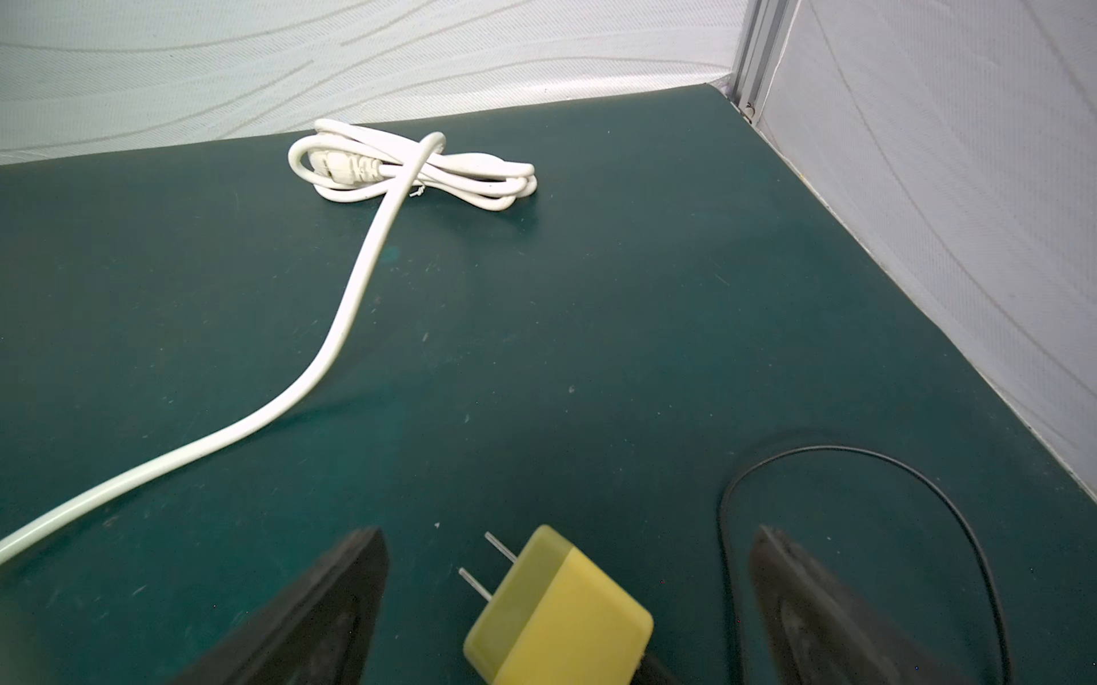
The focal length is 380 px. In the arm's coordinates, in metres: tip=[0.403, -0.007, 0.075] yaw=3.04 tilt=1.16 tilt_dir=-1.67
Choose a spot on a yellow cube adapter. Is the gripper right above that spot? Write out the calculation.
Yellow cube adapter: at (557, 629)
Where the gripper would land: (556, 583)
Error right in the image ≈ 0.000 m
Error up in the image ≈ -0.011 m
Image right, in the arm's axes = (cos(yaw), sin(yaw)) = (cos(3.04), sin(3.04)) = (-0.995, 0.101)
Image up, in the arm's axes = (-sin(yaw), cos(yaw)) = (-0.101, -0.995)
Move = error right × image right + error up × image up = 0.000 × (-0.995, 0.101) + (-0.011) × (-0.101, -0.995) = (0.001, 0.011) m
New position = tip + move = (0.403, -0.007) + (0.001, 0.011) = (0.404, 0.004) m
Distance to move = √(0.001² + 0.011²) = 0.011 m
Lined up (within 0.02 m)? 0.011 < 0.02, so yes
